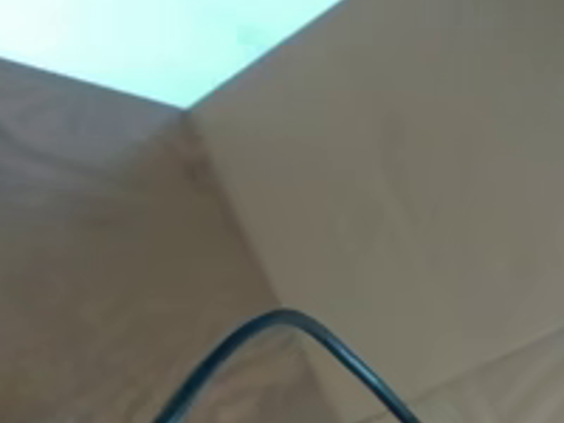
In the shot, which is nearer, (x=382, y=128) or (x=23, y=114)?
(x=23, y=114)

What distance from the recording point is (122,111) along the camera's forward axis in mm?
920

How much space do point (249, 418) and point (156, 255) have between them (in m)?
0.170

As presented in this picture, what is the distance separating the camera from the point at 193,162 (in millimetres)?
1016

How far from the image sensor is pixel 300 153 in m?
1.025

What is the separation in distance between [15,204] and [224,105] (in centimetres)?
42.5

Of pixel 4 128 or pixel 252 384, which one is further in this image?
pixel 252 384

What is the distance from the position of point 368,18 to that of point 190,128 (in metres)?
0.229

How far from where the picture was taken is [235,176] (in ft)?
3.452

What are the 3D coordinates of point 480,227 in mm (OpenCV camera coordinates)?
(202, 18, 954)

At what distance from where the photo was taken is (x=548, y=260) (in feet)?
3.049

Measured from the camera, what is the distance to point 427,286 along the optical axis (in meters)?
0.974

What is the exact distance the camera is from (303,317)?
39.51 inches

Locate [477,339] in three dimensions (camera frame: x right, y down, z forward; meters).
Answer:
(0.203, 0.135, 0.954)

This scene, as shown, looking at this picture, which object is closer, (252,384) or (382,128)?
(252,384)

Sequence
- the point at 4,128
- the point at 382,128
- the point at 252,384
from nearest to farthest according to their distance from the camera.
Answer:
the point at 4,128 < the point at 252,384 < the point at 382,128

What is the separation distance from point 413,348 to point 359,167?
0.660 ft

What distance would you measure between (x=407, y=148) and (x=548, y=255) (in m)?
0.182

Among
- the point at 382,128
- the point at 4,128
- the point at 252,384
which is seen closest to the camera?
the point at 4,128

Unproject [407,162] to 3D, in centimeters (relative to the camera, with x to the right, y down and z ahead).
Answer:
(13.0, -4.9, 98.3)

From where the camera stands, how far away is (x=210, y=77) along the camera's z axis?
1029mm

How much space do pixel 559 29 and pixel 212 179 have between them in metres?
0.391

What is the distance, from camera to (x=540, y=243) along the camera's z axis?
3.061 ft
